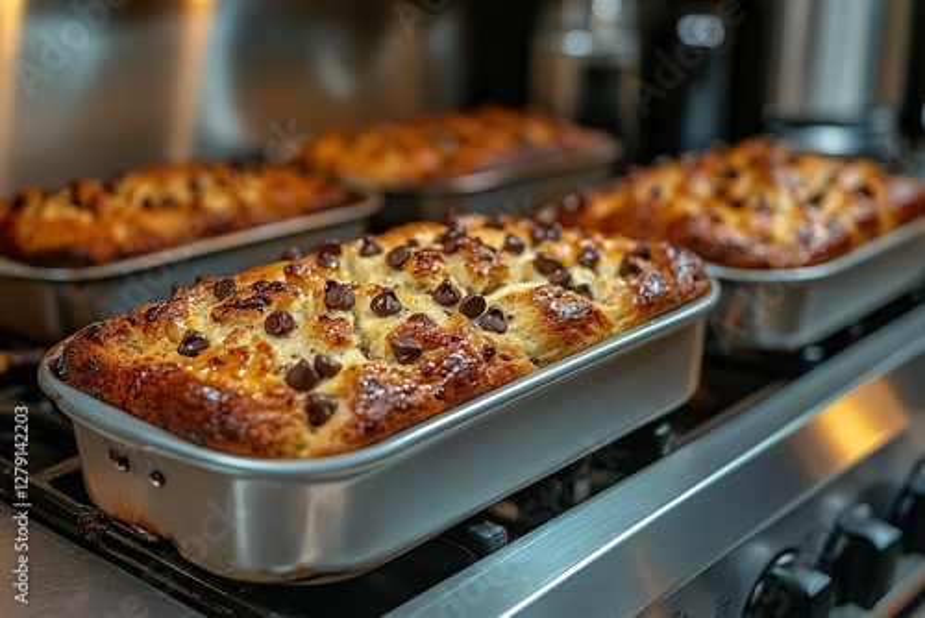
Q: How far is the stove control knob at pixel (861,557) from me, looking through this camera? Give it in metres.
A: 0.714 m
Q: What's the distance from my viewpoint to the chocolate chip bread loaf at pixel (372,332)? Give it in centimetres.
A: 62.5 cm
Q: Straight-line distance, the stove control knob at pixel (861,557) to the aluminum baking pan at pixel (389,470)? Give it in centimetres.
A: 24.2 cm
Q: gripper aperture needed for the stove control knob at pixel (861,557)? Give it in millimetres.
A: 40 mm
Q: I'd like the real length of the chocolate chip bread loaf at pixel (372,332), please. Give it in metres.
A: 0.227 m
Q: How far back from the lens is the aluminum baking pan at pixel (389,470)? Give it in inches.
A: 22.2 in
